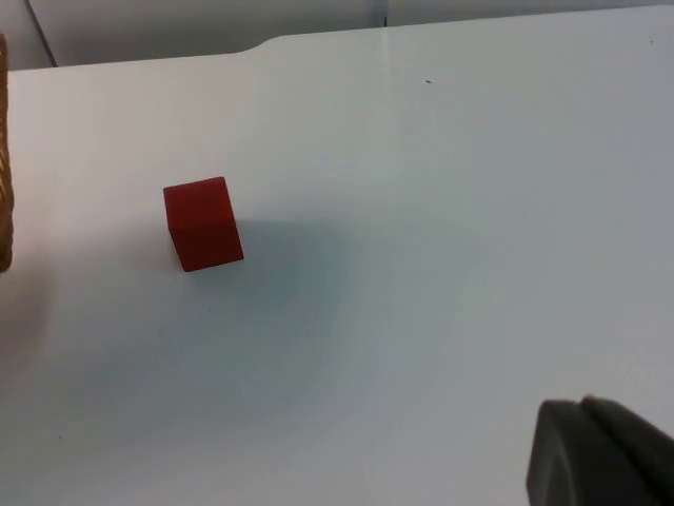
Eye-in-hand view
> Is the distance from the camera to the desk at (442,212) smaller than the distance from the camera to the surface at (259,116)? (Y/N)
Y
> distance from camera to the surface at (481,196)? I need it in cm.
Around 55.3 centimetres
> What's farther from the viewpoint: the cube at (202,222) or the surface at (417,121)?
The surface at (417,121)
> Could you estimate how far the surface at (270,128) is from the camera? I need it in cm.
Around 63.9 centimetres
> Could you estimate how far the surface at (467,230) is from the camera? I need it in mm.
Around 526 millimetres
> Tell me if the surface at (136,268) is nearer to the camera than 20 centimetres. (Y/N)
N
